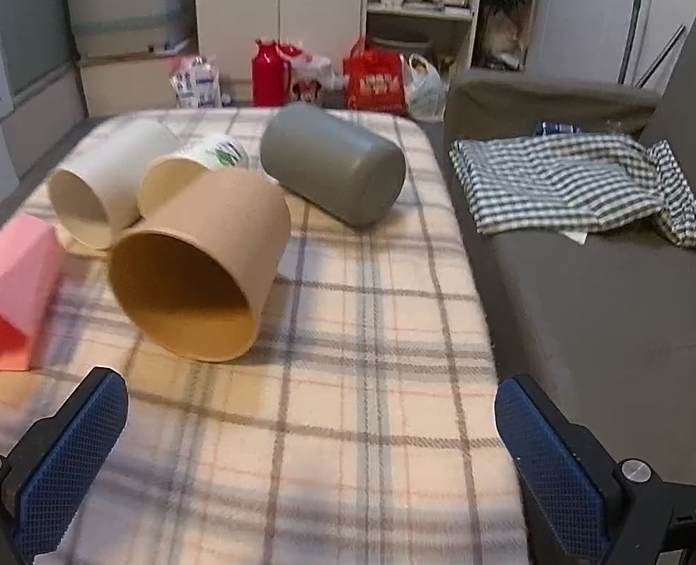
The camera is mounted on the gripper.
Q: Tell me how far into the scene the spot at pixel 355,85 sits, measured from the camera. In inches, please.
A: Roughly 62.4 in from the viewpoint.
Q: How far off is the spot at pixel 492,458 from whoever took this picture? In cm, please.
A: Approximately 20.6 cm.
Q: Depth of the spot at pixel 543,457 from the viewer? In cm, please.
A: The camera is 8.5 cm from the spot at pixel 543,457.
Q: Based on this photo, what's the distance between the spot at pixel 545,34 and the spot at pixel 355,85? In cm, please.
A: 90.1 cm
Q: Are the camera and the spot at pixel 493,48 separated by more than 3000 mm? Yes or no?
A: no
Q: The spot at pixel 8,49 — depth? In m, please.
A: That's 1.078 m.
